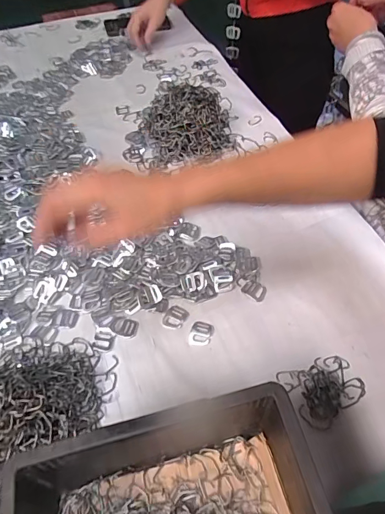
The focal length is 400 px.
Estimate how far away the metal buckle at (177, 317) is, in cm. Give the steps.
Edges: (181, 307), (167, 327)
Real size: about 3.4 cm
Size in the image = sqrt((181 - 167)^2 + (327 - 307)^2) = 24 px
Distance = focal length * real size / size in the image = 400 * 3.4 / 24 = 56.7 cm
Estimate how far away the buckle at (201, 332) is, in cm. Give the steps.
Edges: (188, 333), (213, 333)
Real size: about 3.3 cm
Size in the image = 213 - 188 = 25 px
Distance = focal length * real size / size in the image = 400 * 3.3 / 25 = 52.8 cm
